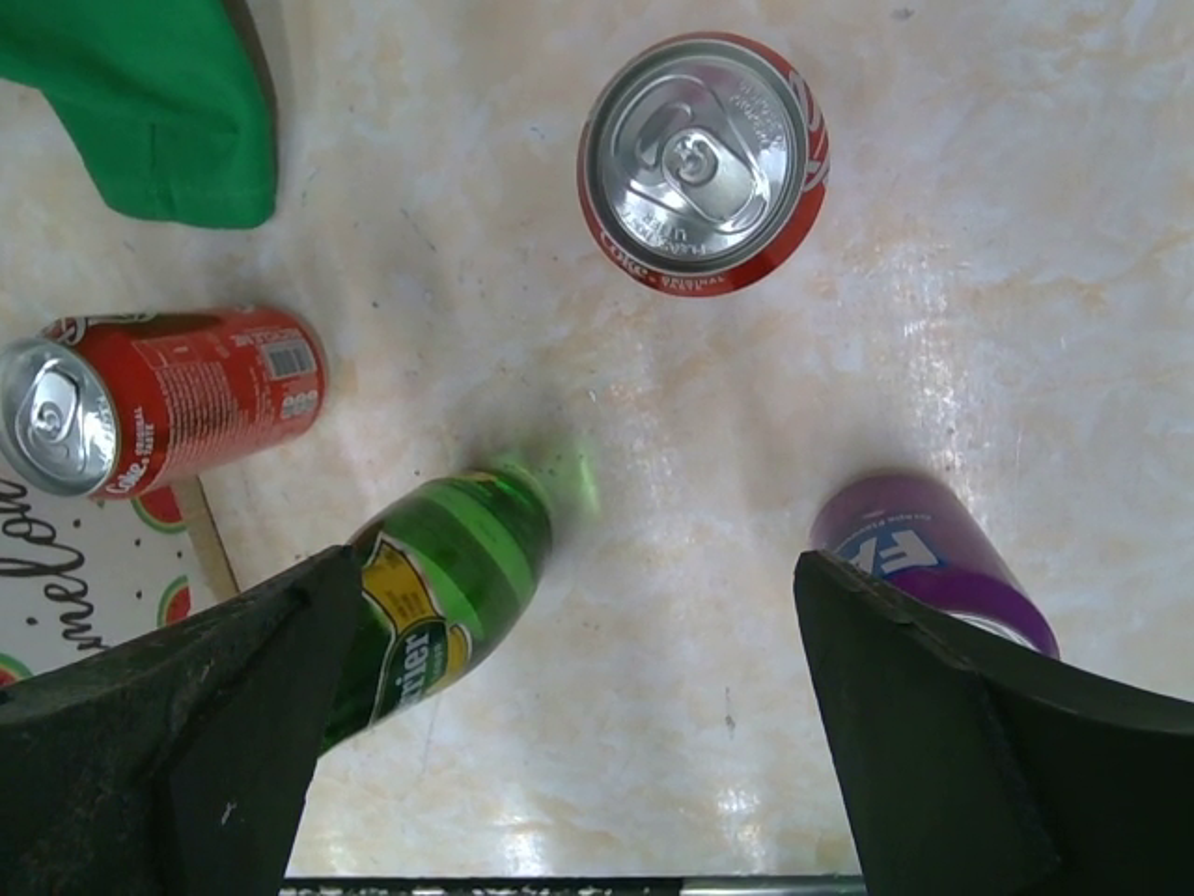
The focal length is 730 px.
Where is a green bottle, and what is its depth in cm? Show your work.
Location: (454, 555)
Edge pixels: (372, 523), (464, 673)
Size in pixels = √((464 − 372)² + (673 − 523)²) = 176 px
Physical size ≈ 5.9 cm
Distance from the camera = focal length × physical size / size in pixels = 730 × 5.9 / 176 = 24.5 cm
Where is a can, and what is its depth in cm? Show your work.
Location: (702, 159)
Edge pixels: (615, 76), (792, 253)
Size in pixels = √((792 − 615)² + (253 − 76)²) = 250 px
Physical size ≈ 6.1 cm
Distance from the camera = focal length × physical size / size in pixels = 730 × 6.1 / 250 = 17.8 cm
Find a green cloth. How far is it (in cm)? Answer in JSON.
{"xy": [152, 84], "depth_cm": 28.9}
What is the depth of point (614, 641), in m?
0.340
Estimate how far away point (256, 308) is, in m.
0.319
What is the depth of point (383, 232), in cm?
31.8
